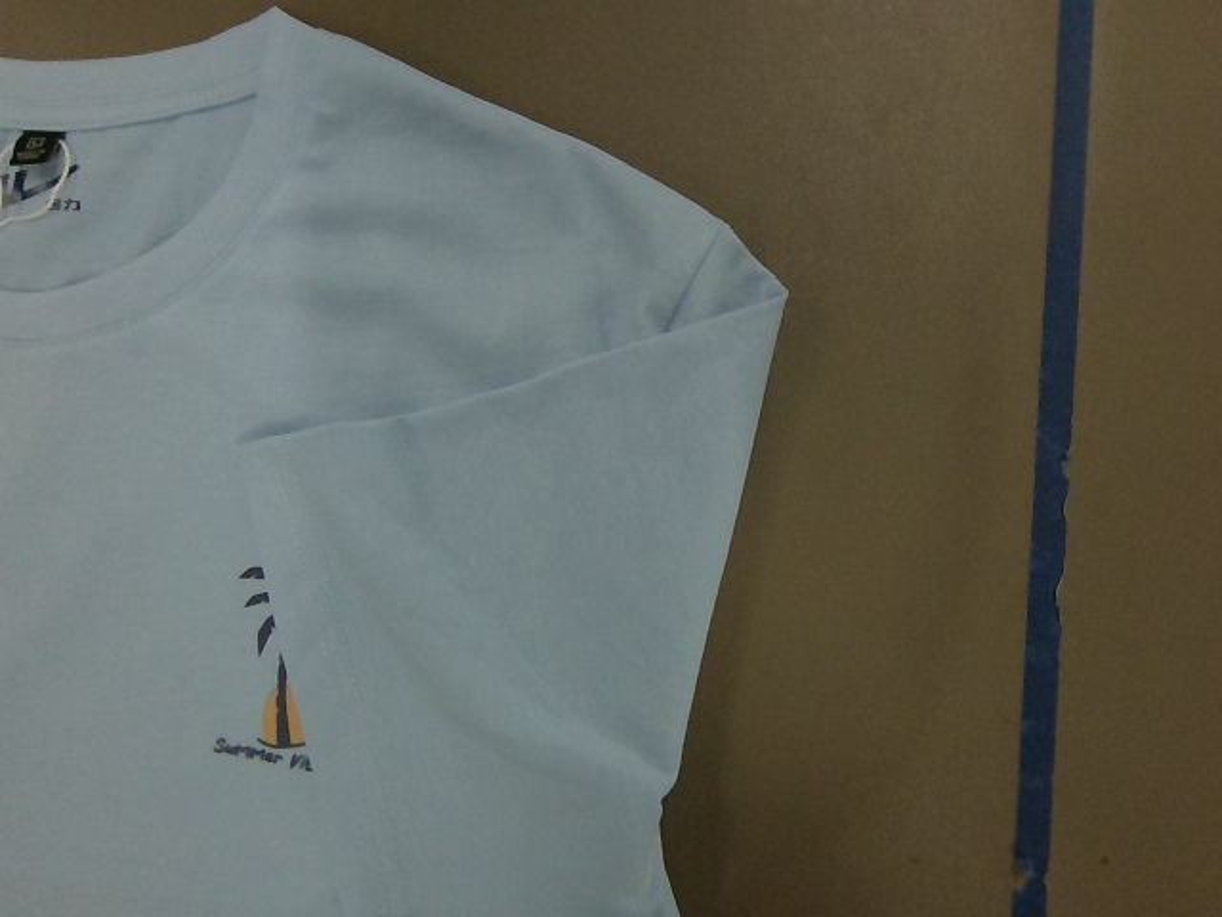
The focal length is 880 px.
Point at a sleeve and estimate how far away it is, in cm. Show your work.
Location: (520, 543)
Endpoints: (324, 425), (734, 519)
Apparent size = √((734 − 324)² + (519 − 425)²) = 421 px
Physical size ≈ 13.6 cm
Depth = focal length × physical size / apparent size = 880 × 13.6 / 421 = 28.4 cm
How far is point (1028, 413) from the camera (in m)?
0.267
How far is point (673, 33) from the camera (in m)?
0.281
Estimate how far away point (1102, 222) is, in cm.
26.5
